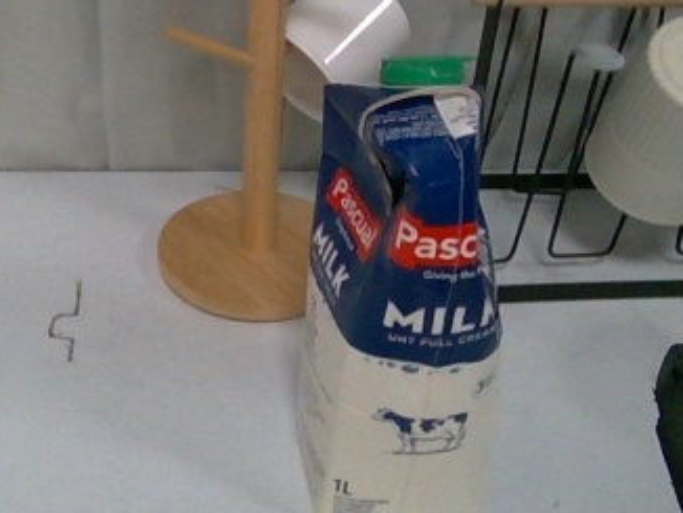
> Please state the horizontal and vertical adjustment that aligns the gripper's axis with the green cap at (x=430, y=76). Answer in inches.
right by 2.5 inches and down by 1.9 inches
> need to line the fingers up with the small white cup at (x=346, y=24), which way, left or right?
right
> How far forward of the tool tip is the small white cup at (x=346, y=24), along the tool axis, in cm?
approx. 36.6 centimeters
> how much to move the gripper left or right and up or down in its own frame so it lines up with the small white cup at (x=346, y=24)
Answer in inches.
right by 2.4 inches and down by 3.6 inches
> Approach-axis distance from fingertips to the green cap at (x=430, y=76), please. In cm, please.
approx. 19.4 centimeters
